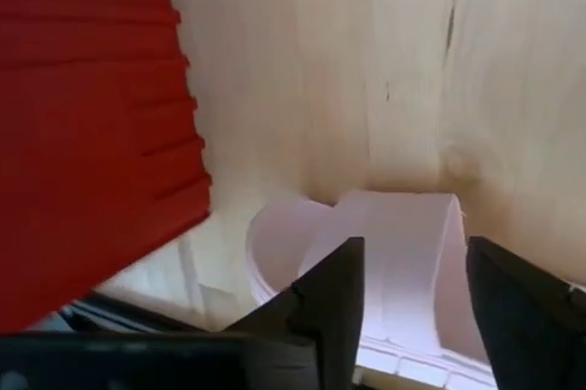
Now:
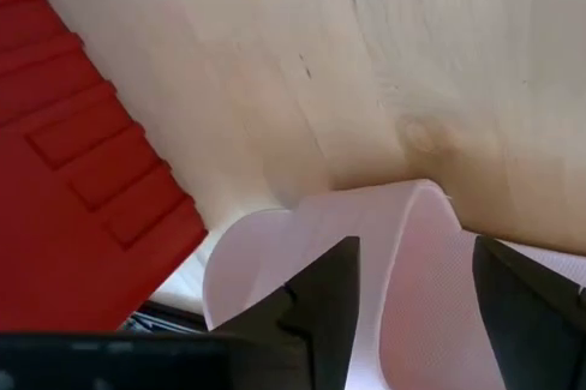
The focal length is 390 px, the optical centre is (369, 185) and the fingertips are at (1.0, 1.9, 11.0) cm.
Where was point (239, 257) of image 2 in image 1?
[281, 230]
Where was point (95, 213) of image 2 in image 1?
[147, 157]
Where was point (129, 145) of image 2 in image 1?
[179, 114]
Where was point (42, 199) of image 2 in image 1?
[111, 133]
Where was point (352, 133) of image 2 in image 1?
[403, 150]
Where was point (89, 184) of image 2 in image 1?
[144, 134]
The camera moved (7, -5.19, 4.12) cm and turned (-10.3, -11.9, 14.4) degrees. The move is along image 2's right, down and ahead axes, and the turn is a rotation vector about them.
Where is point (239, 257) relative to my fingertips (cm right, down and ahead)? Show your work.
Match in image 1: (281, 230)
Lens distortion: small
Without the rotation = (281, 230) rotated by (10.3, 11.9, -14.4) degrees = (368, 170)
Parallax in x = 368 - 239 = 129 px
Pixels from centre = 368 - 369 = -1 px
Depth = (focal length * move right - pixels from centre * move ahead) / parallax = (390 * 7 - (-1) * 4.12) / 129 = (2730 - (-4.12)) / 129 = 2734.12 / 129 = 21.2 cm
Right of the camera = (x - centre x) * depth / focal length = (239 - 369) * 21.2 / 390 = -7.1 cm
Down from the camera = (y - centre y) * depth / focal length = (257 - 185) * 21.2 / 390 = 3.9 cm
From the fingertips = (right, down, depth) - fingertips = (-7.1, 3.9, 21.2) - (1.0, 1.9, 11.0) = (-8.1, 2.0, 10.2) cm
Between the fingers? no
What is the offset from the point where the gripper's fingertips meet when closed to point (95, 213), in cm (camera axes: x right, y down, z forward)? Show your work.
Match in image 1: (147, 157)
Lens distortion: small
Without the rotation = (147, 157) rotated by (10.3, 11.9, -14.4) degrees = (233, 134)
Parallax in x = 233 - 95 = 138 px
Pixels from centre = 233 - 369 = -136 px
Depth = (focal length * move right - pixels from centre * move ahead) / parallax = (390 * 7 - (-136) * 4.12) / 138 = (2730 - (-560.32)) / 138 = 3290.32 / 138 = 23.8 cm
Right of the camera: about -17.0 cm
Down from the camera: about 1.7 cm
From the fingertips = (right, down, depth) - fingertips = (-17.0, 1.7, 23.8) - (1.0, 1.9, 11.0) = (-18.0, -0.2, 12.8) cm
Between the fingers? no
